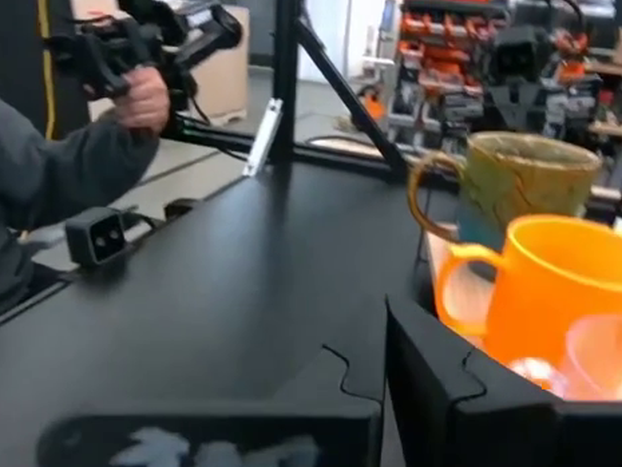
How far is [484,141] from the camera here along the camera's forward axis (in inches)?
14.54

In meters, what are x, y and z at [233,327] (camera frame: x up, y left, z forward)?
(-0.079, 0.065, 0.368)

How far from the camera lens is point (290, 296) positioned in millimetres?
414

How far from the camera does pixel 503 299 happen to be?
23.7cm

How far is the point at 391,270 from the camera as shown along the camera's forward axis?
46.5cm

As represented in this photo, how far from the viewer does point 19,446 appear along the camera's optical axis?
0.261m

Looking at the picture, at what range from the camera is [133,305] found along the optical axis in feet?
1.270

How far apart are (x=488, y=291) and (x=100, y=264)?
1.182 feet

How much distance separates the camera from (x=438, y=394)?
0.062 metres

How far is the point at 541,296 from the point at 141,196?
2.896 meters

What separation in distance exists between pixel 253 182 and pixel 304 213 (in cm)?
13.5

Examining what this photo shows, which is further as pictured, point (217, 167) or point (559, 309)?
point (217, 167)

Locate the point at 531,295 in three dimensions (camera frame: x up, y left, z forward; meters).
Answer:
(-0.032, -0.115, 0.216)

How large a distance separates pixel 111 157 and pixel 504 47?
540mm

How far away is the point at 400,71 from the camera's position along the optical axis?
7.812ft

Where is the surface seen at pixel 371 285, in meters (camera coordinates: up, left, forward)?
(-0.053, -0.062, 0.438)

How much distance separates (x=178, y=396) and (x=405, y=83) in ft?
7.803

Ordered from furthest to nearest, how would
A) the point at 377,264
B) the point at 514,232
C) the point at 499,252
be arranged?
the point at 377,264
the point at 499,252
the point at 514,232

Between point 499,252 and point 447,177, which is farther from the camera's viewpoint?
point 447,177

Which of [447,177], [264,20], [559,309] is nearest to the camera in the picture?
[559,309]

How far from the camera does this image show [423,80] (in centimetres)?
232.4

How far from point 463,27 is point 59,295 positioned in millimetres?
2290

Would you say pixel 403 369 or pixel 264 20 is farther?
pixel 264 20
